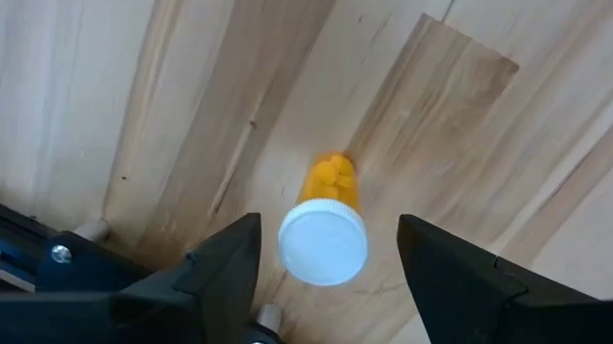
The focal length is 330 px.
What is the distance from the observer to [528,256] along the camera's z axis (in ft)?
0.539

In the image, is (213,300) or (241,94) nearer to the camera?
(213,300)

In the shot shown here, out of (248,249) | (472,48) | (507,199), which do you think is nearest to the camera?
(248,249)

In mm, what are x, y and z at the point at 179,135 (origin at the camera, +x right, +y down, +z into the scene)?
(-63, -18, 165)

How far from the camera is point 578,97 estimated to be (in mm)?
136

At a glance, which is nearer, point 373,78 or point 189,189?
point 373,78

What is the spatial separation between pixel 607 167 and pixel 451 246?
0.386ft

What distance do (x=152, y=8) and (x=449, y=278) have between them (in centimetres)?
15.6

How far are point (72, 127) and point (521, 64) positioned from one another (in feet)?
0.704

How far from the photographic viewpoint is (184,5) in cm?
14.3

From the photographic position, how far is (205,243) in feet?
0.262

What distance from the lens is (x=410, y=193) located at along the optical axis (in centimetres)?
16.0

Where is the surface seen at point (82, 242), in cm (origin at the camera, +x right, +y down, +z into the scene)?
(-11.6, 3.7, 16.9)

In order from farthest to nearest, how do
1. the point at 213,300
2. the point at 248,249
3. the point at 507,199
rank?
1. the point at 507,199
2. the point at 248,249
3. the point at 213,300

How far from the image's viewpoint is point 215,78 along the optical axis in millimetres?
152

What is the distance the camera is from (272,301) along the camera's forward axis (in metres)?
0.195

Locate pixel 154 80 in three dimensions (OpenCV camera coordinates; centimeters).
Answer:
(-7.3, -4.3, 15.6)

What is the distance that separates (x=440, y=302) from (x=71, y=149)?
19.0 centimetres

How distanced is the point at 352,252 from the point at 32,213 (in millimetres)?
196

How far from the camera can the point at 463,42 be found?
0.134 metres

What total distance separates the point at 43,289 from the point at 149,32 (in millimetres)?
146

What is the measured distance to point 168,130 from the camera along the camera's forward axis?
0.165 m
